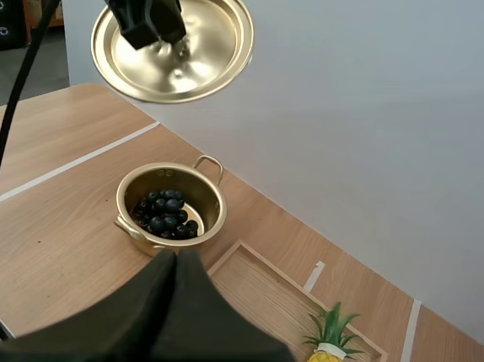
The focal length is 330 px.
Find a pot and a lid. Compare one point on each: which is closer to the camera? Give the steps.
Pot: pixel (197, 194), depth ~ 56.1 cm
Lid: pixel (197, 52), depth ~ 34.4 cm
Comparison: 34.4 < 56.1
Closer: lid
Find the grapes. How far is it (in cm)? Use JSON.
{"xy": [164, 214], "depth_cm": 49.5}
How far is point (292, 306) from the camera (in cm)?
47.9
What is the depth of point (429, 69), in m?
0.400
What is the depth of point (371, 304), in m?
0.526
